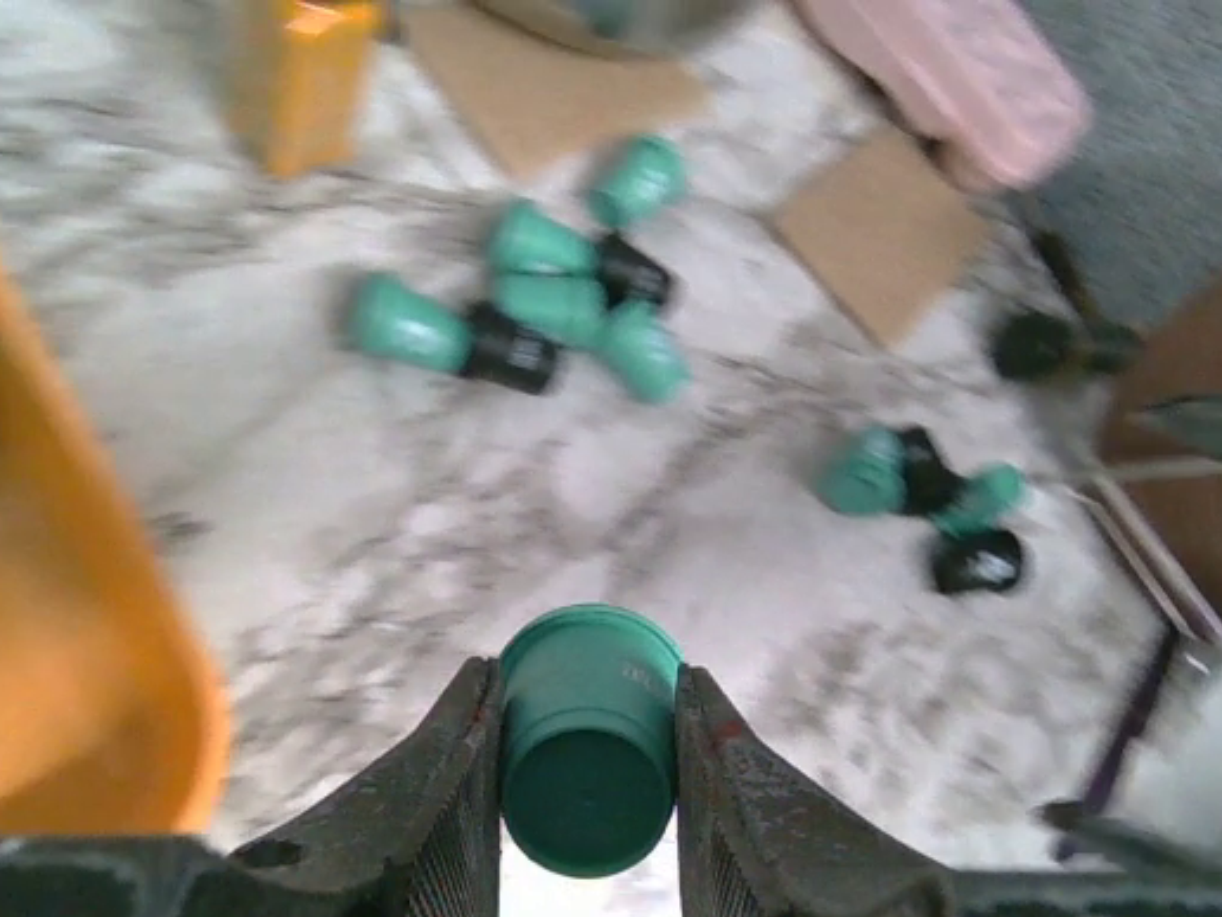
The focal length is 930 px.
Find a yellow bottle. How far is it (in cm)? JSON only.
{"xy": [301, 65], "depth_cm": 34.0}
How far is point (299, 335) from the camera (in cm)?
37.8
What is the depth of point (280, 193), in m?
0.40
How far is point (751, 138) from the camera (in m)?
0.53
